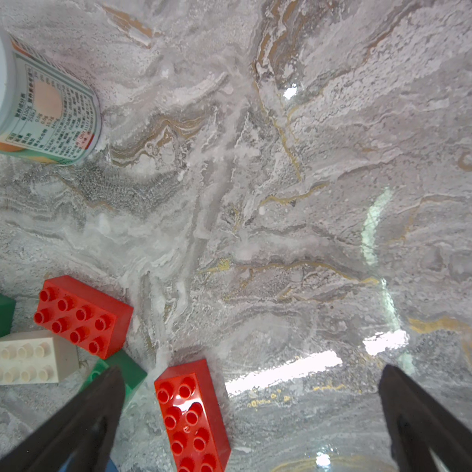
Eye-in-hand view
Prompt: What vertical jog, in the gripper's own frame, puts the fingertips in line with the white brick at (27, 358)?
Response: Down: 7.7 cm

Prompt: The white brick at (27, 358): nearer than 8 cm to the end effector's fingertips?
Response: No

